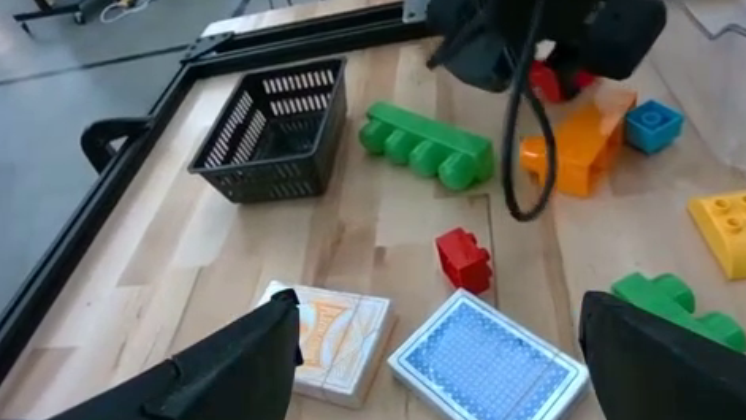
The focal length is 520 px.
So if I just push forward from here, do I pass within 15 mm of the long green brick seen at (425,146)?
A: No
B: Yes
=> A
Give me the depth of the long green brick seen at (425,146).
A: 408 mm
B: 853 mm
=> A
